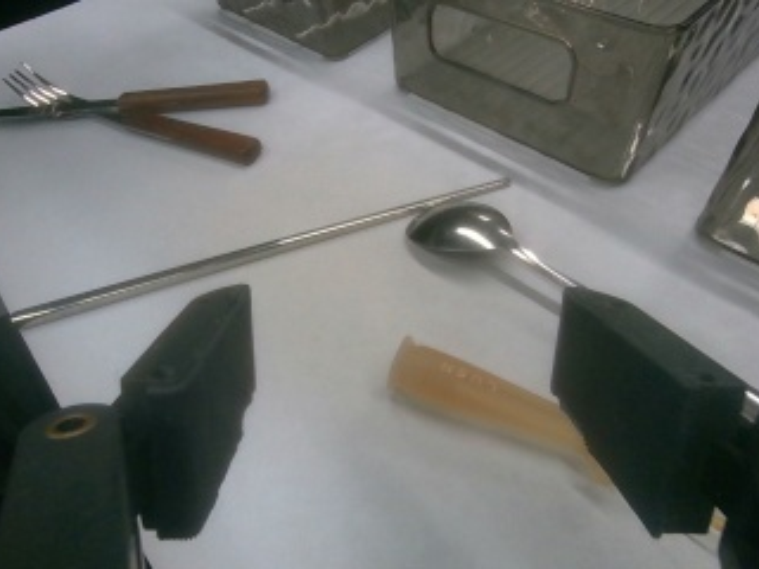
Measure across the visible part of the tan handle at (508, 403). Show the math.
Real span ≈ 1.6 cm
Edges: (497, 430), (516, 386)
Apparent span = √((516 - 497)² + (430 - 386)²) = 48 px
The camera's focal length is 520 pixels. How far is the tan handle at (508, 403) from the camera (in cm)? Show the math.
Distance from the camera = focal length × real span / apparent span = 520 × 1.6 / 48 = 17.3 cm
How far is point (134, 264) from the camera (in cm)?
25.0
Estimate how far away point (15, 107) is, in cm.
34.5
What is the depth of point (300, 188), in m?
0.271
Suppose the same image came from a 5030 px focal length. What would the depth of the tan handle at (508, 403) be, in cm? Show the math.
Distance from the camera = focal length × real span / apparent span = 5030 × 1.6 / 48 = 167.7 cm
